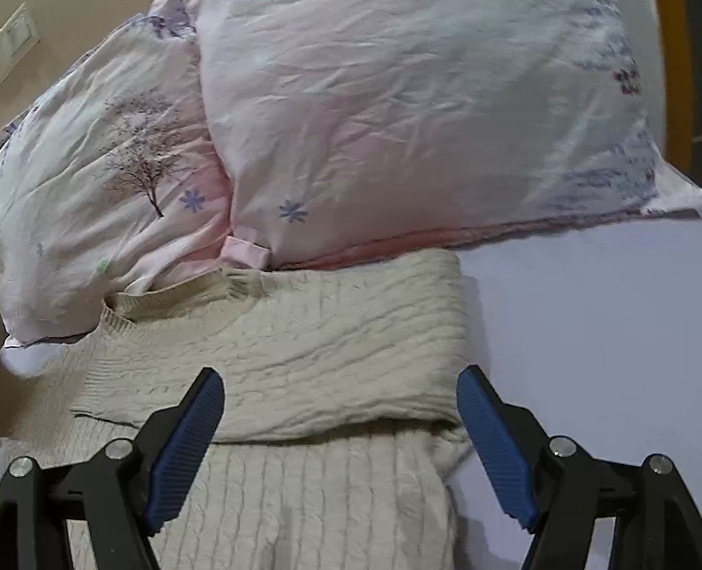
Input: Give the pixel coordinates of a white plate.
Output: No white plate in view.
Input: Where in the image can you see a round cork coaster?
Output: Not in view.
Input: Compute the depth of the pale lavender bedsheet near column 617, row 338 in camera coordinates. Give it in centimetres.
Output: 19.9
